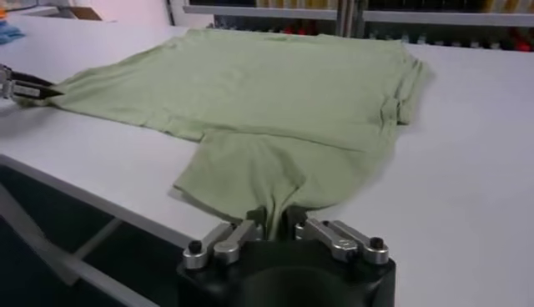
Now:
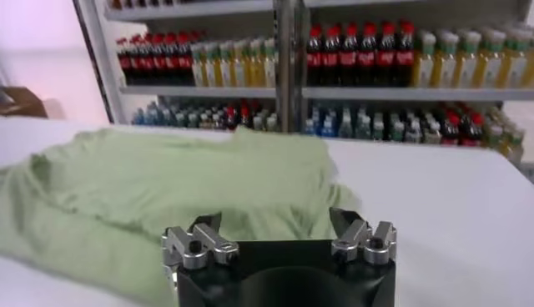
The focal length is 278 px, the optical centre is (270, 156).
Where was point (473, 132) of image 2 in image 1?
out of view
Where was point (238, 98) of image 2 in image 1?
[295, 20]
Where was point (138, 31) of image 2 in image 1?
out of view
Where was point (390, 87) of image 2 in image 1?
[459, 11]
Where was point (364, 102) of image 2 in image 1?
[427, 26]
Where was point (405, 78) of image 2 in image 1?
[478, 2]
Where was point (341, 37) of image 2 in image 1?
out of view
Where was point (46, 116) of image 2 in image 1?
hidden
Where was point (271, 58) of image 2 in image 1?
out of view
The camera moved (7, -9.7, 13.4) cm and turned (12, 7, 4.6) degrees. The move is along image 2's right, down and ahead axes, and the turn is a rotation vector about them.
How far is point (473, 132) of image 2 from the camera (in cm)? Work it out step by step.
Match in image 1: out of view, so can't triangulate
Estimated depth ≈ 107.8 cm
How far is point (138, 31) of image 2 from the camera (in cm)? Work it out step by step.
Match in image 1: out of view, so can't triangulate
Estimated depth ≈ 188.0 cm
